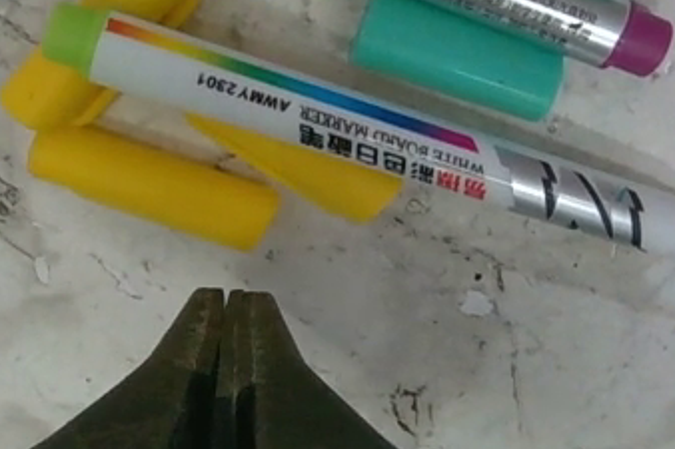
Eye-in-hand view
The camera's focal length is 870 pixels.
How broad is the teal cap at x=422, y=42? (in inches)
0.4 in

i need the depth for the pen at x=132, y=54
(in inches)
4.8 in

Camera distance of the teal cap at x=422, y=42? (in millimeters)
126 mm

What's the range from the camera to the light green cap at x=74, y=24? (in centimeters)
12.1 cm

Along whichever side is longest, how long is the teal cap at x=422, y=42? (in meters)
0.030 m

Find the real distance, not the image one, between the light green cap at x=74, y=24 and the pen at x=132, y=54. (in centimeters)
0.9 cm

